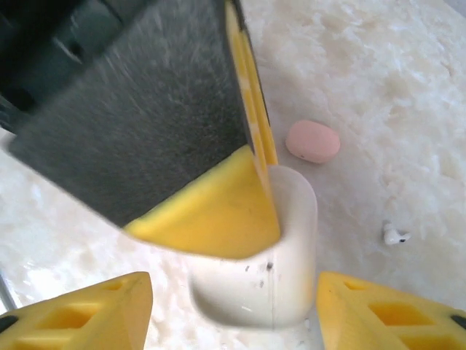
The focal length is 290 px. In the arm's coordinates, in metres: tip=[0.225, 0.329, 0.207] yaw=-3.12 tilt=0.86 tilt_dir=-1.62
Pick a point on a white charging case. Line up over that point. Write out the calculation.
White charging case: pixel (273, 273)
Where the gripper would land: (235, 286)
Offset right in the image ≈ 0.011 m
Offset up in the image ≈ 0.004 m
Image right, in the arm's axes = (cos(yaw), sin(yaw)) = (cos(-3.12), sin(-3.12)) = (-1.000, -0.022)
Image up, in the arm's axes = (-sin(yaw), cos(yaw)) = (0.022, -1.000)
Move = offset right · image right + offset up · image up = 0.011 · (-1.000, -0.022) + 0.004 · (0.022, -1.000) = (-0.011, -0.004) m
Target = tip + move = (0.225, 0.329) + (-0.011, -0.004) = (0.214, 0.325) m
Distance to move = √((-0.011)² + (-0.004)²) = 0.012 m
Lined up before the move (within 0.02 m)? 0.012 < 0.02, so yes
